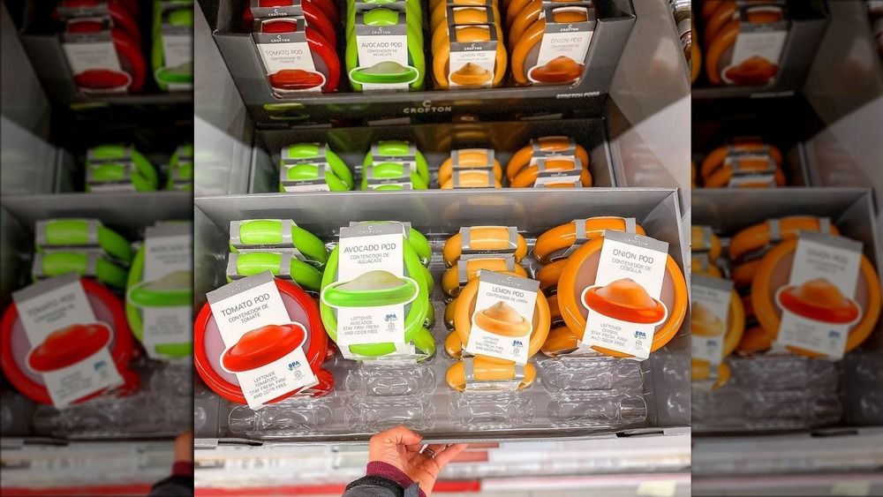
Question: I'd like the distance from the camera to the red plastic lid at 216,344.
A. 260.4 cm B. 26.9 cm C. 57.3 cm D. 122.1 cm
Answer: C.

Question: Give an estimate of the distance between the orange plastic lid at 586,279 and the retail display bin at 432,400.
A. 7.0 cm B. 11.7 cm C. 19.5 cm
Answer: C.

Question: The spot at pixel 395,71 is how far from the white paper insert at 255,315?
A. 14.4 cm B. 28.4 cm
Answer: B.

